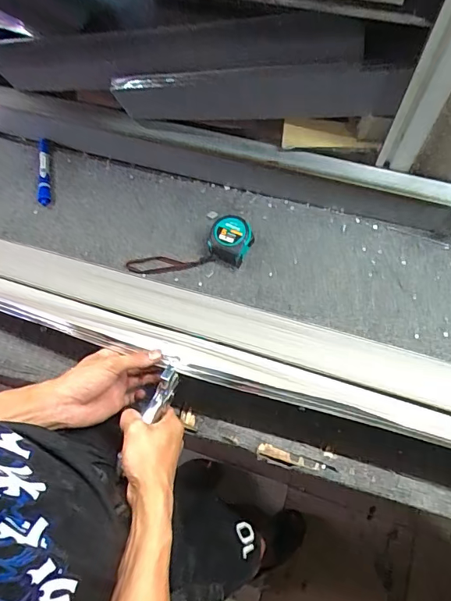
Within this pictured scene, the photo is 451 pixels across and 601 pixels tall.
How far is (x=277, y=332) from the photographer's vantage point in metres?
0.62

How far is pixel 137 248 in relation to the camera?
69.6 cm

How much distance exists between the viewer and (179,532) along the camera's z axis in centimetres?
59.1

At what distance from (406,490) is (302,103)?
0.53 metres

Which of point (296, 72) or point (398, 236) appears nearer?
point (296, 72)

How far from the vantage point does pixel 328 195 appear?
68.6 centimetres

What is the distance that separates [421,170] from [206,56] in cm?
34.5

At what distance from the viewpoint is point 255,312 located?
2.076 feet

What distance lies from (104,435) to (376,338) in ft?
1.31

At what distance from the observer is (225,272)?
2.203ft

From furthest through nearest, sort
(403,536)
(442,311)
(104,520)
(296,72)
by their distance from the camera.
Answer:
(403,536), (442,311), (296,72), (104,520)

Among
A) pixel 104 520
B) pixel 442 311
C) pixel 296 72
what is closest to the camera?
pixel 104 520

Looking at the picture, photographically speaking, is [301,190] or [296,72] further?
[301,190]

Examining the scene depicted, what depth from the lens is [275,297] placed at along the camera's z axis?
66.1 centimetres

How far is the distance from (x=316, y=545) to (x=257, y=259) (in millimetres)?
1078

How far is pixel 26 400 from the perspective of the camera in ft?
1.54

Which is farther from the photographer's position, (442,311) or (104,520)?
(442,311)

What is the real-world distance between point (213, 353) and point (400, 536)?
1128 mm

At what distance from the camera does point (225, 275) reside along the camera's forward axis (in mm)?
670

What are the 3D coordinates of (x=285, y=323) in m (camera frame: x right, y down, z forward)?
(0.087, 0.033, 0.626)

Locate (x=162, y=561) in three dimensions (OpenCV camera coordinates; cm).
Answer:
(-5.9, 24.6, 41.2)

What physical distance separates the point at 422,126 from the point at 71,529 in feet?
1.99

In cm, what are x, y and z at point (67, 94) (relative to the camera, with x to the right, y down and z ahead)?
(-22.5, -29.3, 62.3)
